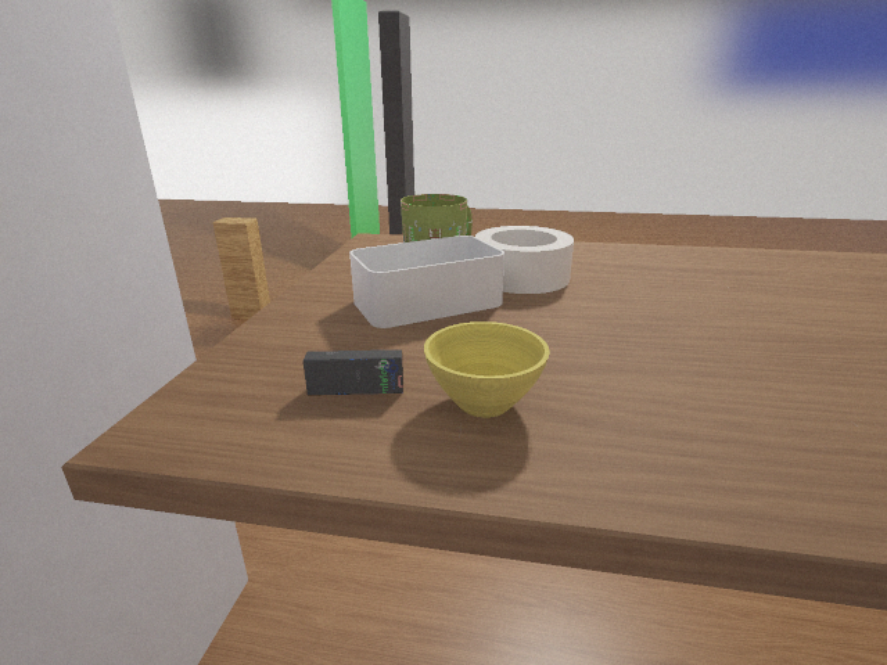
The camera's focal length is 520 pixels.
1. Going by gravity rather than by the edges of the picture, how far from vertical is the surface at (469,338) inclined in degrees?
Approx. 20°
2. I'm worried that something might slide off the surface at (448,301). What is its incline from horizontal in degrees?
Approx. 90°
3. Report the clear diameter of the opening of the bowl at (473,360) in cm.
Approx. 7.8 cm
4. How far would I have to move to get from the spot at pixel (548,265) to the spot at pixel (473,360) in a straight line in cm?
Approx. 21.4 cm
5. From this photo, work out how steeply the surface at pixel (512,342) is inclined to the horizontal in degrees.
Approx. 69°
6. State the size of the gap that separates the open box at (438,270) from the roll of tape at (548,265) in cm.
Approx. 0.5 cm
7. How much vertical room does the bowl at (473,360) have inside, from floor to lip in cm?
Approx. 4.3 cm
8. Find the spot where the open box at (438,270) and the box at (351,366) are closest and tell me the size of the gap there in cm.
Approx. 10.3 cm
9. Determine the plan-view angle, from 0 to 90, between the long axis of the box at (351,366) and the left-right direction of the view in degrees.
Approx. 2°
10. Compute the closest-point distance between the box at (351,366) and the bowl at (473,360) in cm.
Approx. 2.2 cm
